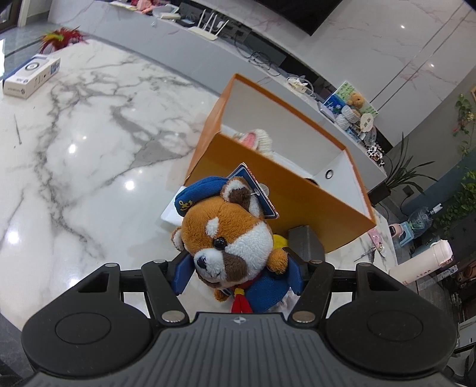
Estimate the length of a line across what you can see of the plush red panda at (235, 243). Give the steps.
Actual size ≈ 4.8 cm
Edge pixels: (195, 265), (268, 226)
Apparent size = sqrt((268 - 195)^2 + (265 - 226)^2) = 83 px
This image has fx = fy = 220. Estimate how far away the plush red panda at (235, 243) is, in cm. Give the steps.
Depth = focal length * actual size / apparent size = 220 * 4.8 / 83 = 12.7 cm
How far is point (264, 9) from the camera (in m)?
1.099
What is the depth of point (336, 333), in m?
0.049
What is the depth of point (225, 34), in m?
1.249
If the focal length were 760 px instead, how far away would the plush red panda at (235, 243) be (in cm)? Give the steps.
Depth = focal length * actual size / apparent size = 760 * 4.8 / 83 = 44.0 cm
